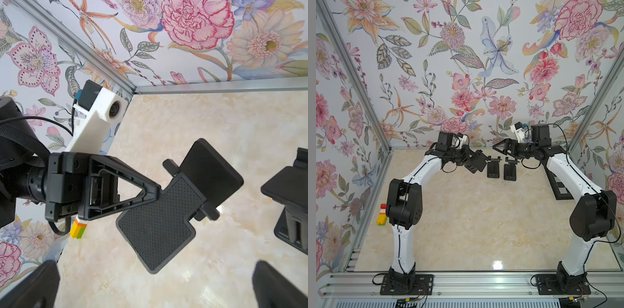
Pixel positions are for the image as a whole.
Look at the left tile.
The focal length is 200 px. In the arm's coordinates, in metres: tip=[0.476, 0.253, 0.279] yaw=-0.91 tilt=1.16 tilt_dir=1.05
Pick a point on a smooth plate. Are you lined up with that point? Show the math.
Smooth plate: at (211, 173)
Where the gripper would land, going straight down: (288, 288)
Error right in the image ≈ -0.015 m
Error up in the image ≈ 0.104 m
Image right, in the arm's axes = (cos(yaw), sin(yaw)) = (cos(-0.91), sin(-0.91)) = (0.614, -0.790)
Image up, in the arm's axes = (-sin(yaw), cos(yaw)) = (0.790, 0.614)
Move = error right × image right + error up × image up = -0.015 × (0.614, -0.790) + 0.104 × (0.790, 0.614) = (0.073, 0.076) m
New position = tip + move = (0.476, 0.253) + (0.073, 0.076) = (0.549, 0.329) m
Length of the move = √(0.073² + 0.076²) = 0.105 m
Lined up (within 0.02 m)? 0.105 ≥ 0.02, so no
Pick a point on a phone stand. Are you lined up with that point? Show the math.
Phone stand: at (186, 203)
Where the gripper would land, going straight down: (288, 288)
Error right in the image ≈ -0.027 m
Error up in the image ≈ 0.060 m
Image right, in the arm's axes = (cos(yaw), sin(yaw)) = (cos(-0.91), sin(-0.91)) = (0.614, -0.790)
Image up, in the arm's axes = (-sin(yaw), cos(yaw)) = (0.790, 0.614)
Move = error right × image right + error up × image up = -0.027 × (0.614, -0.790) + 0.060 × (0.790, 0.614) = (0.031, 0.058) m
New position = tip + move = (0.476, 0.253) + (0.031, 0.058) = (0.507, 0.311) m
Length of the move = √(0.031² + 0.058²) = 0.066 m
Lined up (within 0.02 m)? 0.066 ≥ 0.02, so no
